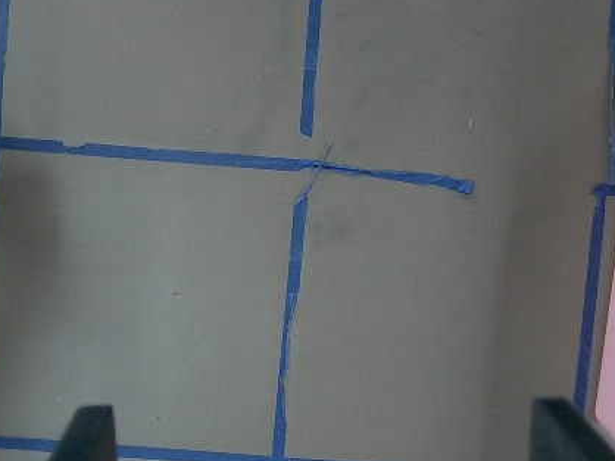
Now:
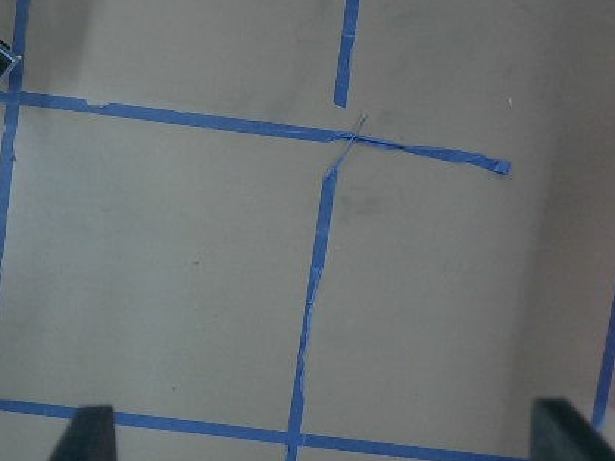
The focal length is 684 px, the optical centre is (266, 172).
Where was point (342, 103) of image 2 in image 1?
[308, 133]
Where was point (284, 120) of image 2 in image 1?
[254, 151]
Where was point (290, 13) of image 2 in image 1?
[254, 50]
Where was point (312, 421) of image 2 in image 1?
[296, 445]
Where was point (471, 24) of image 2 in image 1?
[428, 51]
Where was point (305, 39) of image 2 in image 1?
[269, 73]
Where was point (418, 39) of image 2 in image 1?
[378, 68]
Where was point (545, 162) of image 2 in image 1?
[507, 180]
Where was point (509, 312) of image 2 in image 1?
[483, 328]
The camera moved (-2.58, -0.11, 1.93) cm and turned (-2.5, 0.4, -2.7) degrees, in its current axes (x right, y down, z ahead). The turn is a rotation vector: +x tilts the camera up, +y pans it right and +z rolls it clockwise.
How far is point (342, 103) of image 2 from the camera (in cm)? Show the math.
In image 1: (308, 133)
Lens distortion: small
Corrected for the turn = (308, 133) rotated by (2.5, -0.4, 2.7) degrees = (306, 105)
Disparity in x = 306 - 342 = -36 px
Pixels from centre = 306 - 266 = 40 px
Depth = (focal length · move right - pixels from centre · move ahead) / disparity = (684 · (-2.58) - 40 · 1.93) / (-36) = (-1764.72 - 77.2) / (-36) = -1841.92 / (-36) = 51.2 cm
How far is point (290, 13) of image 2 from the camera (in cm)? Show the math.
In image 1: (254, 50)
Lens distortion: small
Corrected for the turn = (254, 50) rotated by (2.5, -0.4, 2.7) degrees = (256, 18)
Disparity in x = 256 - 290 = -34 px
Pixels from centre = 256 - 266 = -10 px
Depth = (focal length · move right - pixels from centre · move ahead) / disparity = (684 · (-2.58) - (-10) · 1.93) / (-34) = (-1764.72 - (-19.3)) / (-34) = -1745.42 / (-34) = 51.3 cm
